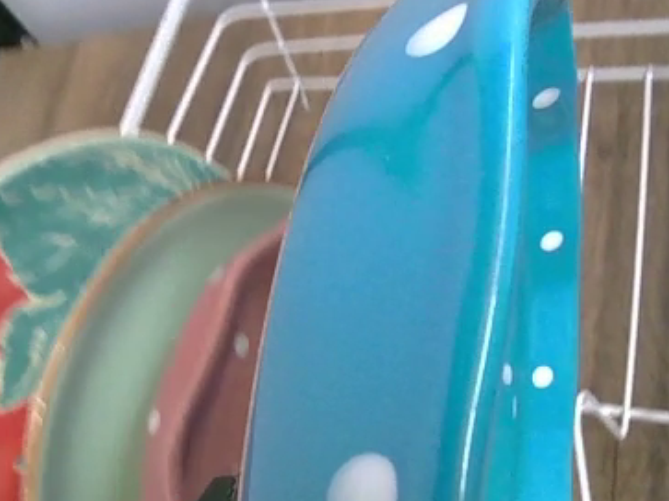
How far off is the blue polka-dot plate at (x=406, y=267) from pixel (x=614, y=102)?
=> 38.8 cm.
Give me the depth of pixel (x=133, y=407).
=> 20.7 cm.
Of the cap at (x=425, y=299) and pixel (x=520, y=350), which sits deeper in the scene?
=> Not in view.
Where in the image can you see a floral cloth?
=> Not in view.
